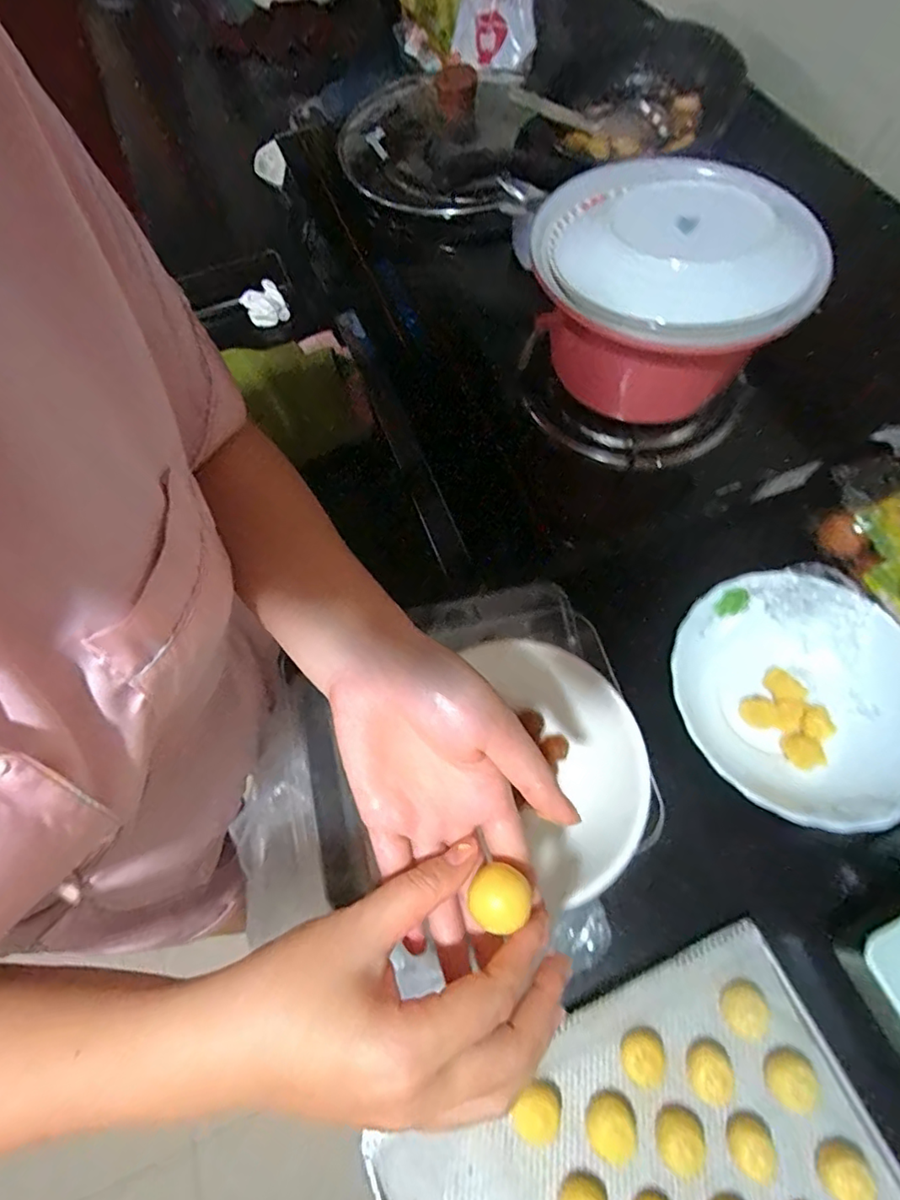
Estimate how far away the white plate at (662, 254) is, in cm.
39.2
